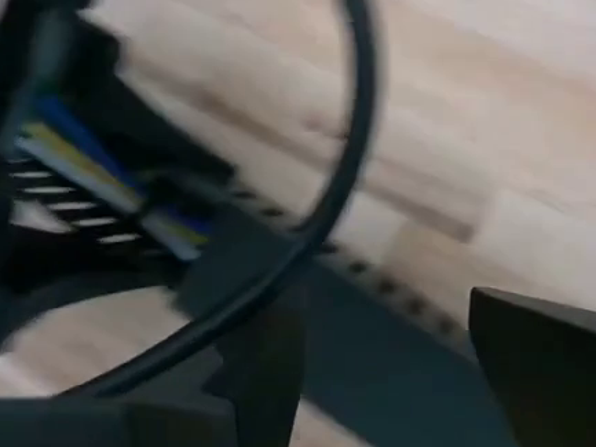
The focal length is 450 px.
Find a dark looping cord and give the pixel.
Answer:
(344, 157)

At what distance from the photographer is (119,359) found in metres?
0.24

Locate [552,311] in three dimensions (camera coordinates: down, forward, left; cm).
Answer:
(1.7, 7.8, -4.8)

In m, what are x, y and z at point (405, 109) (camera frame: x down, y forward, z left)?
(-0.053, 0.204, -0.050)

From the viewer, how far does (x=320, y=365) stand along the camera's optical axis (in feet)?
0.56

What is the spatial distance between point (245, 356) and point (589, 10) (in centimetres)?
21.1

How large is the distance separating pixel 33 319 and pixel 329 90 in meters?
0.15

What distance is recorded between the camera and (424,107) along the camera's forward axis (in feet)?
0.66

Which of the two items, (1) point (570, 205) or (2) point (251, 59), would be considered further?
(2) point (251, 59)

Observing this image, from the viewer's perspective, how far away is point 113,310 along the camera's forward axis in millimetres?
244

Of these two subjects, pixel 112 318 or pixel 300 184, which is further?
pixel 112 318

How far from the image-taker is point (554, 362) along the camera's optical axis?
75 millimetres

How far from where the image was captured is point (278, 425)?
7.7cm

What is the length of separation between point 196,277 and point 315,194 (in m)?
0.07

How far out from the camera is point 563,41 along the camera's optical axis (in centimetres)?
18.6

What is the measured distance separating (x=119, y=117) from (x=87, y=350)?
14.4cm

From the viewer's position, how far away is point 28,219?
25.3cm

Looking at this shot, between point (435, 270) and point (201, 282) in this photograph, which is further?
point (435, 270)
